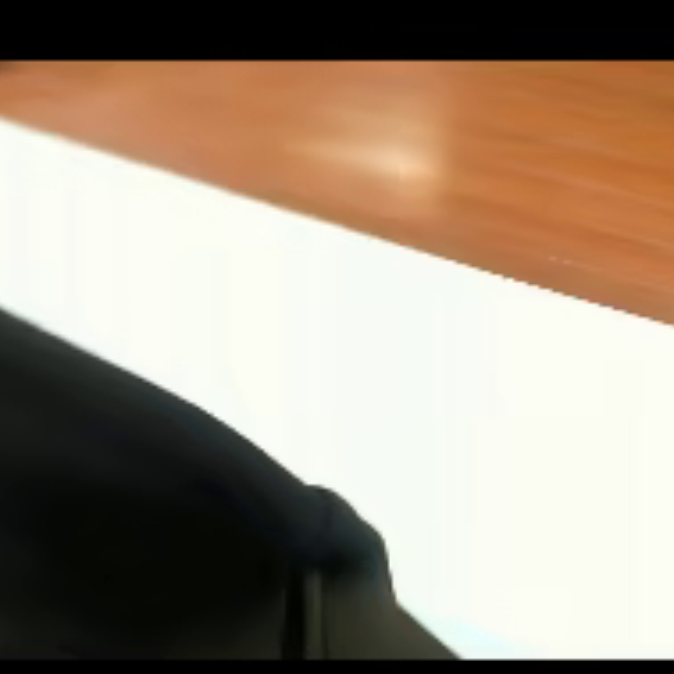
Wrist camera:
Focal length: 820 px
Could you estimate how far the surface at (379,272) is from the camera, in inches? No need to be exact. approx. 34 inches
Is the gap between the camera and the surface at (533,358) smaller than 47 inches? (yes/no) yes
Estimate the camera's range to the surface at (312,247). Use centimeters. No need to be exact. approx. 88 centimeters
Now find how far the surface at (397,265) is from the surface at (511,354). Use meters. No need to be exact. approx. 0.15 meters
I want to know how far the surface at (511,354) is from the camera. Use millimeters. approx. 809 millimeters
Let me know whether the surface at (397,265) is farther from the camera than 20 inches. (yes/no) yes
